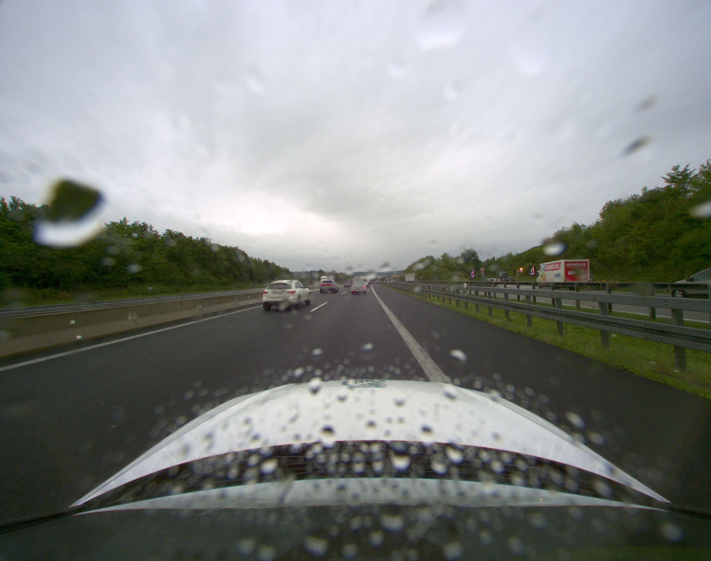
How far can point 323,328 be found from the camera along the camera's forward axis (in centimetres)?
864

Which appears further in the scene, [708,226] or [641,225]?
[641,225]

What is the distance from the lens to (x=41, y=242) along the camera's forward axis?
94.1 feet

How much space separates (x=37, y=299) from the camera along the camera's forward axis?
84.0 feet

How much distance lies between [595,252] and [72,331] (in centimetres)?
5497

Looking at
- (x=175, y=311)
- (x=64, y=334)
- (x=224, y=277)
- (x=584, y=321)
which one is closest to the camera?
(x=584, y=321)

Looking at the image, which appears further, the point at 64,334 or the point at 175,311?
the point at 175,311

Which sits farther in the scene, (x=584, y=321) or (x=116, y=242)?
(x=116, y=242)

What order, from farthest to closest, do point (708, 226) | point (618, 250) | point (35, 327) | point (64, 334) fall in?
1. point (618, 250)
2. point (708, 226)
3. point (64, 334)
4. point (35, 327)

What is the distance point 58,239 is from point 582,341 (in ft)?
159

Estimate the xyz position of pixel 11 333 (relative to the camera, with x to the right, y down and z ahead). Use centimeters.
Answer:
(-766, 118, 584)

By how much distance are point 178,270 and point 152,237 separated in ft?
23.8

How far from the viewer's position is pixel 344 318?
10682mm

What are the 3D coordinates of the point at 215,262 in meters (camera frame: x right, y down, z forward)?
(-35.46, -3.92, 65.16)

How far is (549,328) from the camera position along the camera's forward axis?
314 inches

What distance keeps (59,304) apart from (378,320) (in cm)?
3149

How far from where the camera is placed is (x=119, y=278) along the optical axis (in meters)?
36.6

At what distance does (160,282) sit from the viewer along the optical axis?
45280mm

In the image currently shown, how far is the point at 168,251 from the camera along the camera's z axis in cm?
5086

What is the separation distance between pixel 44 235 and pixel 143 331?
31844 mm

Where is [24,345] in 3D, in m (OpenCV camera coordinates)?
(-7.54, 1.46, 5.96)

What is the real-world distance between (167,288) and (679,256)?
66.4 meters

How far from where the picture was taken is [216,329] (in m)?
8.86
